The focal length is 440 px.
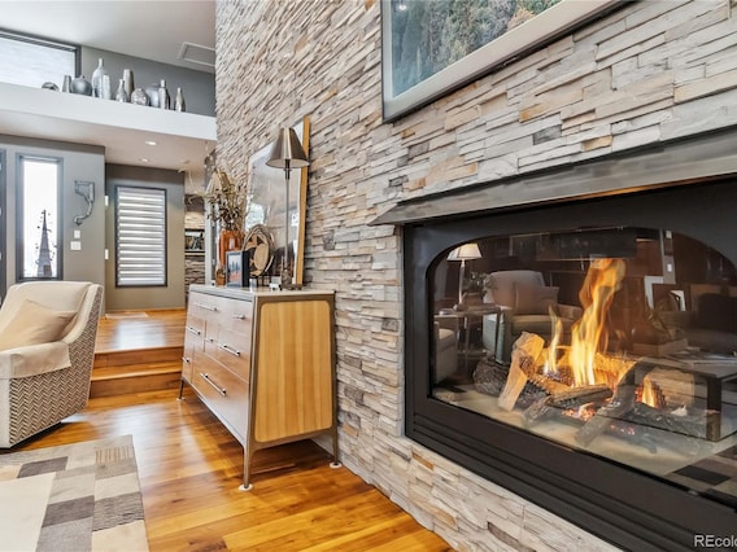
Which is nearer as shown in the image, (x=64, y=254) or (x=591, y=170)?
(x=591, y=170)

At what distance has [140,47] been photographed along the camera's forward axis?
628cm

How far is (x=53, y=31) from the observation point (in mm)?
5797

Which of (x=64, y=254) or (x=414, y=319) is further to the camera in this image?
(x=64, y=254)

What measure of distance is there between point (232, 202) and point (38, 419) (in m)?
1.83

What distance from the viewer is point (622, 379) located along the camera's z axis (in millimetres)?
1177

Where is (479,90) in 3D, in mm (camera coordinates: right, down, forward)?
(360, -606, 1440)

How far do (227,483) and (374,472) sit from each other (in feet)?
2.18

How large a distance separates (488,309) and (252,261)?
1822mm

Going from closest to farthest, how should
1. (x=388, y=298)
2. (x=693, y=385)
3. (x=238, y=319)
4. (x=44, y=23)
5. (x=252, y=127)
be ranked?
(x=693, y=385)
(x=388, y=298)
(x=238, y=319)
(x=252, y=127)
(x=44, y=23)

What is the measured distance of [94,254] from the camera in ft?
20.4

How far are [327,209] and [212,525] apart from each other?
1.53 m

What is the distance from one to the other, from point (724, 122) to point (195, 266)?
8.66 metres

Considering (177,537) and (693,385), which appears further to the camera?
(177,537)

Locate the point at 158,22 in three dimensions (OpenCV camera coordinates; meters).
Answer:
(-2.68, -3.24, 5.60)

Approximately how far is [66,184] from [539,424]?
6.84 m

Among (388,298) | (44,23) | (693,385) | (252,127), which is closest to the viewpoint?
(693,385)

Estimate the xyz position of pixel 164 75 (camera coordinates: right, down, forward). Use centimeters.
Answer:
(-318, -312, 683)

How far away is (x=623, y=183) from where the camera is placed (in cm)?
97

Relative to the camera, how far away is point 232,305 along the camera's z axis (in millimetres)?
2296

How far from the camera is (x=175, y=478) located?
2.04 m

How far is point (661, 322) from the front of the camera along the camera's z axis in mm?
1055

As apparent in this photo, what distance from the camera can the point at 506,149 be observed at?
1350 millimetres
